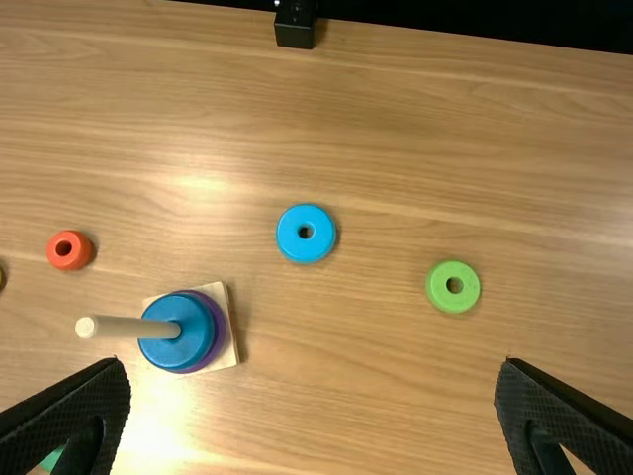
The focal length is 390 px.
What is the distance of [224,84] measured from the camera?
0.459m

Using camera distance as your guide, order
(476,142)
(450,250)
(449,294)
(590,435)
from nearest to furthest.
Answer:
(590,435) → (449,294) → (450,250) → (476,142)

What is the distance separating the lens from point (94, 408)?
0.267ft

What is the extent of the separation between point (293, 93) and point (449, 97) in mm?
183

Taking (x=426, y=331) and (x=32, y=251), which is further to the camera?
(x=32, y=251)

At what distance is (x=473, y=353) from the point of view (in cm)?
38.1

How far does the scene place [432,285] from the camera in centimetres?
37.7

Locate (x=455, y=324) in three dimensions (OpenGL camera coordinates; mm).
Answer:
(147, -86, -387)

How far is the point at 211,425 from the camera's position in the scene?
374 mm

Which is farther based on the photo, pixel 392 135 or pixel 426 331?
pixel 392 135

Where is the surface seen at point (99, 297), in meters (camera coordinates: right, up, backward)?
(-0.225, -0.062, -0.406)

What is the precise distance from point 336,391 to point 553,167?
0.338 metres

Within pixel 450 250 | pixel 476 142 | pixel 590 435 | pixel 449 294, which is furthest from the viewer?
pixel 476 142

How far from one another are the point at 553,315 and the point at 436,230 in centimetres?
14.4

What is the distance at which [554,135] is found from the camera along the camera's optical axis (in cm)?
43.1

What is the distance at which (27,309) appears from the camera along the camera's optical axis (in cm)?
40.6

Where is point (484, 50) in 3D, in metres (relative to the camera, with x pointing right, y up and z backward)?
(0.209, 0.227, -0.458)

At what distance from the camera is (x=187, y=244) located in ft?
1.365

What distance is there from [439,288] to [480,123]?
0.203 meters

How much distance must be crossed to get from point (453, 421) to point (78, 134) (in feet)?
1.698

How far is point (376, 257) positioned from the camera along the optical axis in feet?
1.331

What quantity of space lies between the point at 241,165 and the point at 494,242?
0.287 metres
